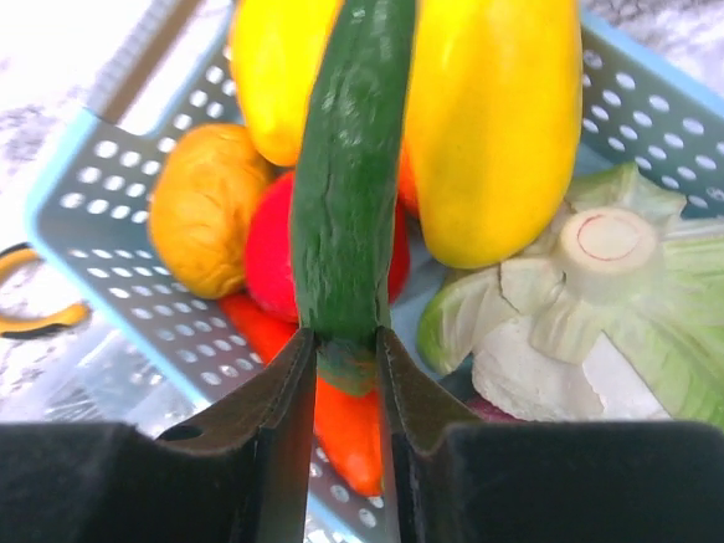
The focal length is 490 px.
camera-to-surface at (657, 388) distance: 0.15 m.
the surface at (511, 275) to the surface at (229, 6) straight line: 0.18 m.
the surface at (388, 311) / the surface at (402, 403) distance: 0.06 m.
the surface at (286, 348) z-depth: 0.12 m.
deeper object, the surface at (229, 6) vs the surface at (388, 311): The surface at (229, 6).
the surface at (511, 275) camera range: 0.19 m.
